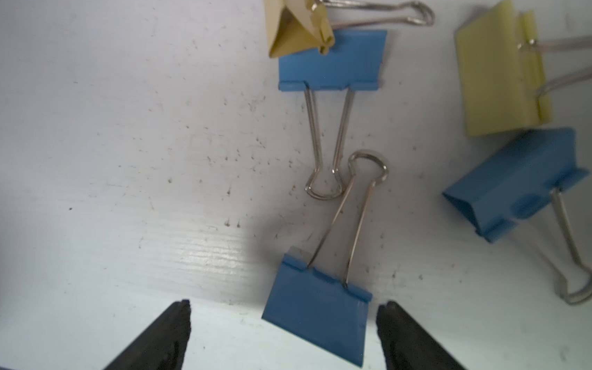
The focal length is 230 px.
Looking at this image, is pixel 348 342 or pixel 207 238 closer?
pixel 348 342

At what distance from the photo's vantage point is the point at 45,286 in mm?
142

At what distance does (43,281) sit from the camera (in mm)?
142

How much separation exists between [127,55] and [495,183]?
20.4cm

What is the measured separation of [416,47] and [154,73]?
0.480 ft

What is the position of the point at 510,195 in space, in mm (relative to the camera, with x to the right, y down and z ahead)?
(98, 4, 114)

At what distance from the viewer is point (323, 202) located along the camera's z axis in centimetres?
13.2

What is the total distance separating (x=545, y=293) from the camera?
12.9cm

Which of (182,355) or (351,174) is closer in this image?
(182,355)

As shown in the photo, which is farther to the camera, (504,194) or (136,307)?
(136,307)

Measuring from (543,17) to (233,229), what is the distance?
189mm

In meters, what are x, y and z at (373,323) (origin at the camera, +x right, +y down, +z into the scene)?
(0.042, 0.072, 0.135)

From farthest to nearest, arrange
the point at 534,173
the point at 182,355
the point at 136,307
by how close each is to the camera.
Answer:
1. the point at 136,307
2. the point at 534,173
3. the point at 182,355

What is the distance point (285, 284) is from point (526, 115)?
13.0 centimetres

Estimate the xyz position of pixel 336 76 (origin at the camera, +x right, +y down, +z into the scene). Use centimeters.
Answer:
(2.0, -5.1, 11.8)

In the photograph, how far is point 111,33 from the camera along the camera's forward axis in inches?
5.16

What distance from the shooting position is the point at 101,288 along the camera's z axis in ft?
0.461

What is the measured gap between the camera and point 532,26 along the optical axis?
115 mm

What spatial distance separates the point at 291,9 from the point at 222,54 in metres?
0.057

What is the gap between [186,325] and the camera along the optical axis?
94 mm

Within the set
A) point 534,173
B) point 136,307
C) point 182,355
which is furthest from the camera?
point 136,307

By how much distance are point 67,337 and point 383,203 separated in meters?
0.212

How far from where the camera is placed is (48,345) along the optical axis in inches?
5.69
